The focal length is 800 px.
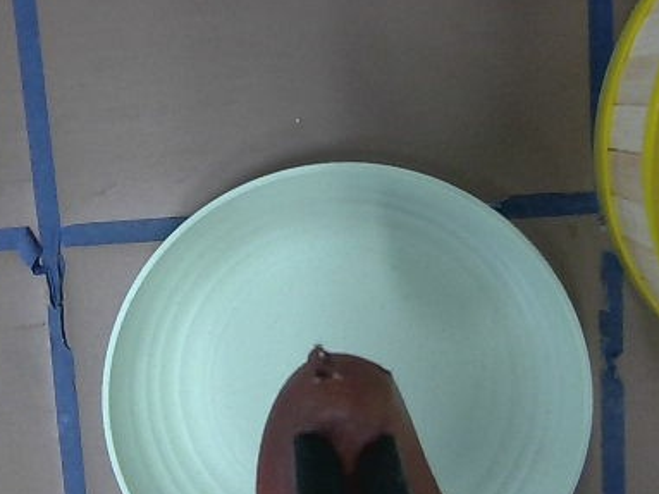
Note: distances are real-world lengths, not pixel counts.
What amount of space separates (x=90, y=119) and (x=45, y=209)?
45 millimetres

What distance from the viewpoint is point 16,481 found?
0.37 meters

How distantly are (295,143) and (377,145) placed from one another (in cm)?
3.6

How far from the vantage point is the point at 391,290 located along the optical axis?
0.35 meters

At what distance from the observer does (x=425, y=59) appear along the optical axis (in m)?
0.34

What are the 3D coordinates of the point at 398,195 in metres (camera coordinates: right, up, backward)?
(0.028, 0.021, -0.330)

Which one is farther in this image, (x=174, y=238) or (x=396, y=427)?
(x=174, y=238)

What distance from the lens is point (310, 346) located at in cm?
35.5

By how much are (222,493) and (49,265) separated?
0.13 meters

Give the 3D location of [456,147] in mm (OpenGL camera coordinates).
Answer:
(54, 43, -344)

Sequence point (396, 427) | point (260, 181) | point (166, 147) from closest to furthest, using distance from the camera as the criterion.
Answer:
point (396, 427), point (260, 181), point (166, 147)

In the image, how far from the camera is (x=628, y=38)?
322mm

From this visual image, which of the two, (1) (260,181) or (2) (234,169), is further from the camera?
(2) (234,169)

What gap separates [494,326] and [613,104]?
10.3cm

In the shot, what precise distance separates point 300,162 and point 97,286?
0.11 m

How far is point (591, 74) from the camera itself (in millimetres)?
339

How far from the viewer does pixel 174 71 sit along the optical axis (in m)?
0.34

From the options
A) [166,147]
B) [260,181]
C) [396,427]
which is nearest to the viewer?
[396,427]

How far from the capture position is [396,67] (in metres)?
0.34

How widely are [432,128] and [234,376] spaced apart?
13.9cm

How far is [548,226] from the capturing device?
0.35 m

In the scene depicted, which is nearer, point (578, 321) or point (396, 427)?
point (396, 427)

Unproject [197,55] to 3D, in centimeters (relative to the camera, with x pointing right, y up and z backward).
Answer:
(-5.7, 8.2, -33.7)
